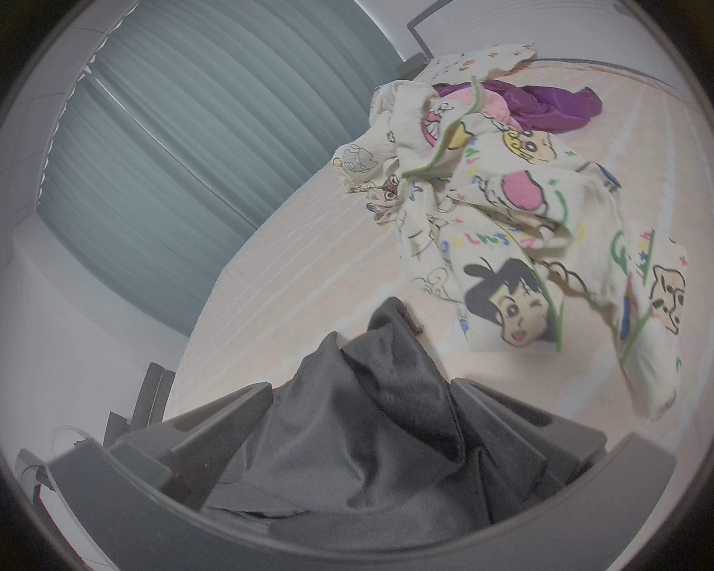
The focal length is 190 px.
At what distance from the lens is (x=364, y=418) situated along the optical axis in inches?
4.14

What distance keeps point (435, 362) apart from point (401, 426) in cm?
4.7

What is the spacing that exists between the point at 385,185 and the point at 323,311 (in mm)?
167

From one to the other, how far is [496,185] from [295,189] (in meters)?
1.500

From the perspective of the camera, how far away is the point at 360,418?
0.105 m

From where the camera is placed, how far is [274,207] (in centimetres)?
135.7

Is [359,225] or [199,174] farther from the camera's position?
[199,174]

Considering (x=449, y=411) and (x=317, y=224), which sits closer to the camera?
(x=449, y=411)

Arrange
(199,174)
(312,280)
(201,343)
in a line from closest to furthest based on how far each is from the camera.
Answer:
(312,280) < (201,343) < (199,174)

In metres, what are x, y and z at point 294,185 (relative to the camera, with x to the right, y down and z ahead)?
(-0.459, -0.731, 1.309)

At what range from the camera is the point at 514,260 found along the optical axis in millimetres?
81

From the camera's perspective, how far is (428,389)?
102 mm

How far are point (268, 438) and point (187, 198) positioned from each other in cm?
174.0

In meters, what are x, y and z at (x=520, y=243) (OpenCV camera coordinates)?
(0.093, -0.024, 0.090)

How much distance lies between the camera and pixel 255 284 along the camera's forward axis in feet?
1.500

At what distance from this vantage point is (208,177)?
108.7cm

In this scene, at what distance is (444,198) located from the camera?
153 mm

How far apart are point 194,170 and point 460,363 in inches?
69.33

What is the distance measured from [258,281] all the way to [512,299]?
1.627 ft

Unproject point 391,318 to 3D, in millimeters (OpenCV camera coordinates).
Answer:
(24, 23, 134)

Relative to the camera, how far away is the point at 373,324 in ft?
0.484

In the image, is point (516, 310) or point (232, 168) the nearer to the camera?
point (516, 310)

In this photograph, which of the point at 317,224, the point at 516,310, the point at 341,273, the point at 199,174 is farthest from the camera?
the point at 199,174
